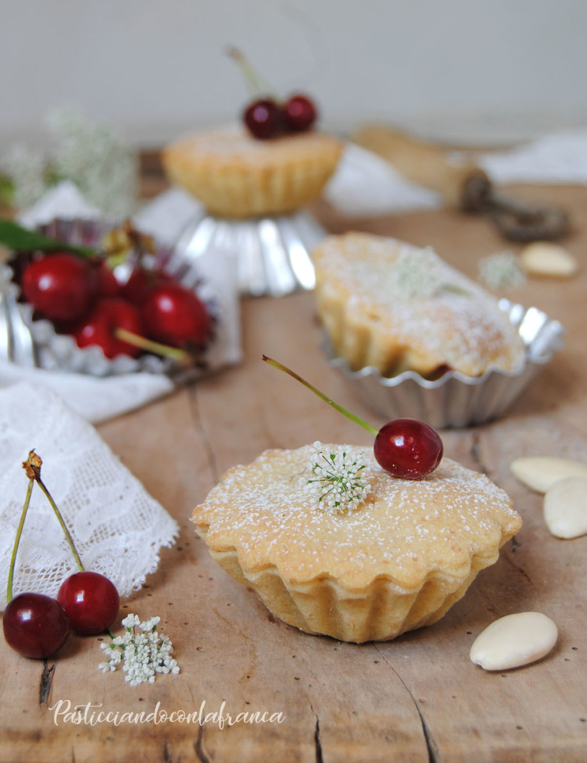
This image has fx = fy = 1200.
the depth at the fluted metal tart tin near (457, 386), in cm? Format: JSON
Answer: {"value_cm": 41}
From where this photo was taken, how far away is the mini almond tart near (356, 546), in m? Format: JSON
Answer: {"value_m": 0.32}
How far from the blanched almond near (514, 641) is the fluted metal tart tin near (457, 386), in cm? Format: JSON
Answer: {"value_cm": 11}
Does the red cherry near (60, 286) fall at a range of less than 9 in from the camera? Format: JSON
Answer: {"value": false}
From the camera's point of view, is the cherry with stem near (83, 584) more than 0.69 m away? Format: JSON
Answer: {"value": false}
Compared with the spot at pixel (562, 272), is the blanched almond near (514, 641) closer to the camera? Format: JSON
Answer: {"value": true}
